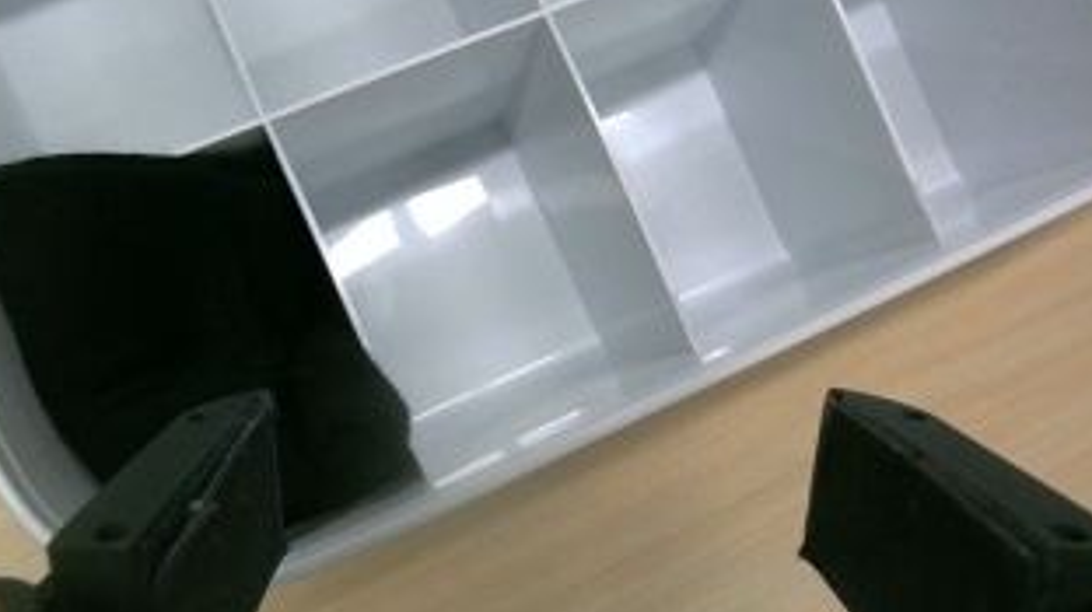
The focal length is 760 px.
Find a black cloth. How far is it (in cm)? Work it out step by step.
Location: (152, 257)
Edge pixels: (39, 391), (327, 271)
Size in pixels = √((327 − 39)² + (391 − 271)²) = 312 px
Physical size ≈ 5.8 cm
Depth = focal length × physical size / size in pixels = 760 × 5.8 / 312 = 14.1 cm
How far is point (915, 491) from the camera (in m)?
0.078
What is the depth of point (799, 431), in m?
0.221
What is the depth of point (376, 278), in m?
0.202
